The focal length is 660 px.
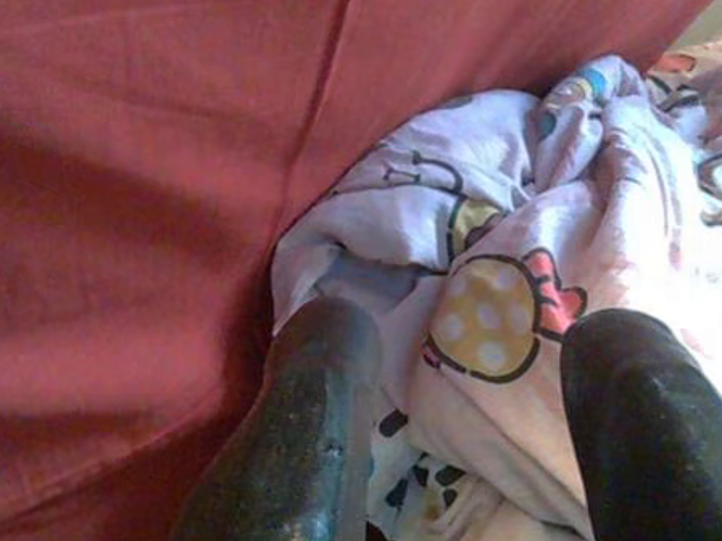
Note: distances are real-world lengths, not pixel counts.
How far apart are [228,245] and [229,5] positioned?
0.419ft

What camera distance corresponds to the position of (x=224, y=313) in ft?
1.130

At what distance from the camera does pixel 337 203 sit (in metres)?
0.365

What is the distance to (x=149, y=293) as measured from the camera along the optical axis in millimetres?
265

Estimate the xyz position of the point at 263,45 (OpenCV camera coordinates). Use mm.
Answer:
(-31, -72, 215)

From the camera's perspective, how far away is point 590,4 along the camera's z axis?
448mm

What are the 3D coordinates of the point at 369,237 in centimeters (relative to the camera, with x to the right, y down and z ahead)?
(0.5, -1.8, 36.0)

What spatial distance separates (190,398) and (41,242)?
15.4cm

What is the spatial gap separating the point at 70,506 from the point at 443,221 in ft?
0.776

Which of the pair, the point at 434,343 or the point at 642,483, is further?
the point at 434,343

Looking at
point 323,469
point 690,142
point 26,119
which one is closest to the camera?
point 323,469

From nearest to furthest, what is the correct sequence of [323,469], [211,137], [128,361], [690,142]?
[323,469], [211,137], [128,361], [690,142]

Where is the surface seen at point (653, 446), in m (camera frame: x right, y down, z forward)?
(0.032, 0.019, 0.067)

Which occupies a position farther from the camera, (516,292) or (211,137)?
(516,292)

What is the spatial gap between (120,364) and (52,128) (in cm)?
12.9

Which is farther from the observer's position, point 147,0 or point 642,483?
point 147,0

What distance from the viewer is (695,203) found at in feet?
1.410

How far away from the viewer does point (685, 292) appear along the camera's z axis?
0.382 meters

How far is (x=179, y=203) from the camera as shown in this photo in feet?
0.784

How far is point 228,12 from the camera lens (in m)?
0.193

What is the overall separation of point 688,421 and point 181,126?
7.19 inches

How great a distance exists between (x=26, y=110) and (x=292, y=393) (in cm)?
12.6

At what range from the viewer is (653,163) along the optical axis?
16.09 inches
